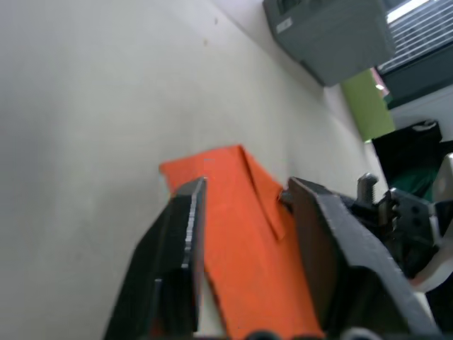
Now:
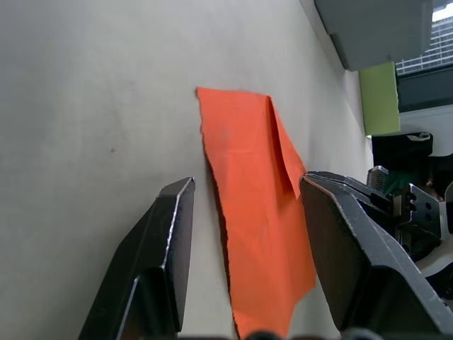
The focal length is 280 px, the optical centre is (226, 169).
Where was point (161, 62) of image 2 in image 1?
[119, 154]
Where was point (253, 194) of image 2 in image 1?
[240, 247]
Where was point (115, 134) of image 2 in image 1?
[83, 236]
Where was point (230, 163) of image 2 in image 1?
[208, 225]
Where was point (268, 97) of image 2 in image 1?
[240, 145]
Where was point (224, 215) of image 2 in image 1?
[212, 279]
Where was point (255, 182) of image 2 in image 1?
[241, 234]
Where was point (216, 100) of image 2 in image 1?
[182, 169]
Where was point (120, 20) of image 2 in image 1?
[72, 132]
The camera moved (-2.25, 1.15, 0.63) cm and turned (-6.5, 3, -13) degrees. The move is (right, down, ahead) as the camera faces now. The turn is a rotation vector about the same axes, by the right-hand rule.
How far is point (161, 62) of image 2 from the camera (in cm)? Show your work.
In image 1: (119, 154)
Lens distortion: small
Corrected for the turn = (119, 154) rotated by (6.5, -3, 13) degrees = (110, 95)
Shift in x = 110 − 161 = -51 px
Pixels from centre = 110 − 226 = -116 px
Depth = (focal length × move right − pixels from centre × move ahead) / shift = (280 × (-2.25) − (-116) × 0.63) / (-51) = (-630 − (-73.08)) / (-51) = -556.92 / (-51) = 10.9 cm
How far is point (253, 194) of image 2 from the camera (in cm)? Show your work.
In image 1: (240, 247)
Lens distortion: small
Corrected for the turn = (240, 247) rotated by (6.5, -3, 13) degrees = (211, 213)
Shift in x = 211 − 253 = -42 px
Pixels from centre = 211 − 226 = -15 px
Depth = (focal length × move right − pixels from centre × move ahead) / shift = (280 × (-2.25) − (-15) × 0.63) / (-42) = (-630 − (-9.45)) / (-42) = -620.55 / (-42) = 14.8 cm
